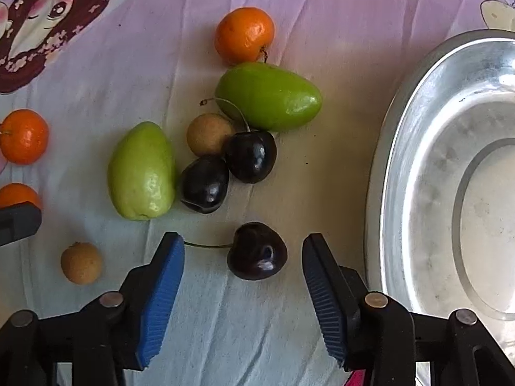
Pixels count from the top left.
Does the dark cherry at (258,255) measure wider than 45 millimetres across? no
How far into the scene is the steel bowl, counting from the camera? approx. 139 millimetres
